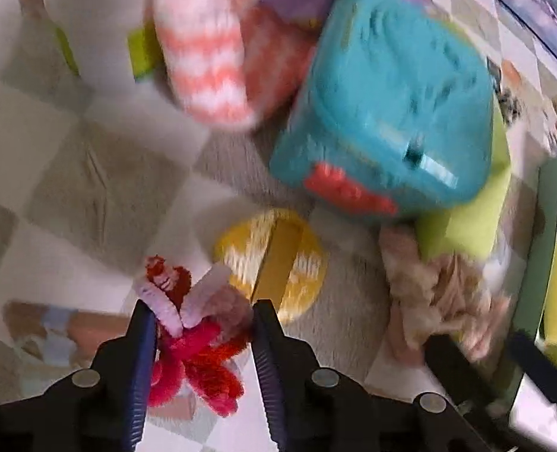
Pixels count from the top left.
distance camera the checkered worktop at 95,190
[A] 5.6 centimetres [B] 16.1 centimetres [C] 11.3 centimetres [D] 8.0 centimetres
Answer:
B
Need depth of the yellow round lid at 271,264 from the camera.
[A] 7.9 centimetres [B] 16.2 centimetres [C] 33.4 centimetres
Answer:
B
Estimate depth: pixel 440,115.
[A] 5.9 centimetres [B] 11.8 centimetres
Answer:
B
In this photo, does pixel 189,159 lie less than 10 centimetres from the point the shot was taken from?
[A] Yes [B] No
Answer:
B
